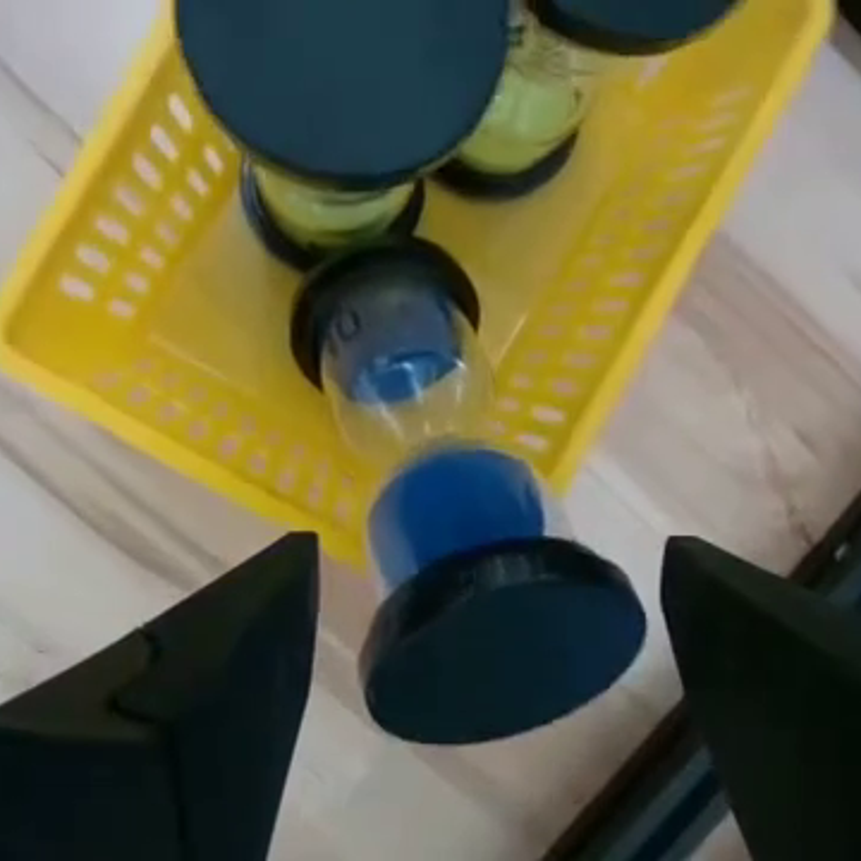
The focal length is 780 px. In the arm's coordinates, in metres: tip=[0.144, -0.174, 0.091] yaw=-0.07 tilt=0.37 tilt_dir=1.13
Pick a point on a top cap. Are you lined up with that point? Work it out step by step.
Top cap: at (347, 84)
Going straight down, the gripper lands at: (493, 565)
Error right in the image: about -0.021 m
Error up in the image: about 0.067 m
Image right, in the arm's axes = (cos(yaw), sin(yaw)) = (cos(-0.07), sin(-0.07)) = (0.998, -0.070)
Image up, in the arm's axes = (-sin(yaw), cos(yaw)) = (0.070, 0.998)
Move = error right * image right + error up * image up = -0.021 * (0.998, -0.070) + 0.067 * (0.070, 0.998) = (-0.016, 0.068) m
New position = tip + move = (0.144, -0.174) + (-0.016, 0.068) = (0.128, -0.106) m
Distance to move = sqrt((-0.016)^2 + 0.068^2) = 0.070 m
Lined up (within 0.02 m)? 0.070 >= 0.02, so no
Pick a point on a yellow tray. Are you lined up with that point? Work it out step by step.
Yellow tray: at (135, 326)
Going straight down, the gripper lands at: (493, 565)
Error right in the image: about -0.069 m
Error up in the image: about 0.042 m
Image right, in the arm's axes = (cos(yaw), sin(yaw)) = (cos(-0.07), sin(-0.07)) = (0.998, -0.070)
Image up, in the arm's axes = (-sin(yaw), cos(yaw)) = (0.070, 0.998)
Move = error right * image right + error up * image up = -0.069 * (0.998, -0.070) + 0.042 * (0.070, 0.998) = (-0.066, 0.047) m
New position = tip + move = (0.144, -0.174) + (-0.066, 0.047) = (0.078, -0.127) m
Distance to move = sqrt((-0.066)^2 + 0.047^2) = 0.081 m
Lined up (within 0.02 m)? 0.081 >= 0.02, so no
